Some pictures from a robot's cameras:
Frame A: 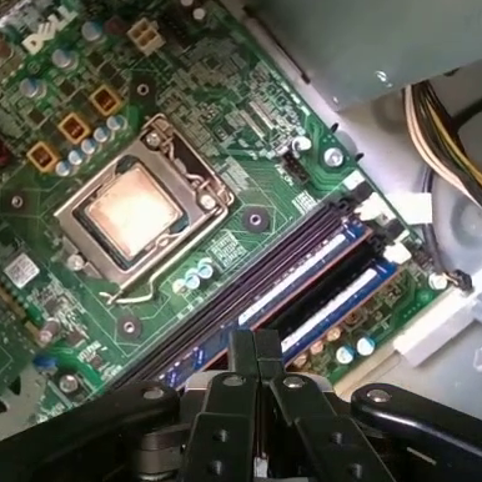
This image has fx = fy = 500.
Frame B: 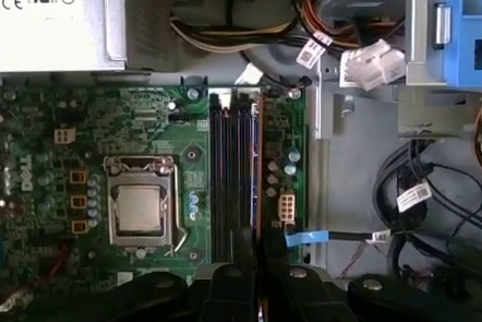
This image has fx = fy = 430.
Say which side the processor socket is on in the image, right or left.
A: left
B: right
A
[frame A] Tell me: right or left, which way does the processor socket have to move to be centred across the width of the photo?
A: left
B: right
B
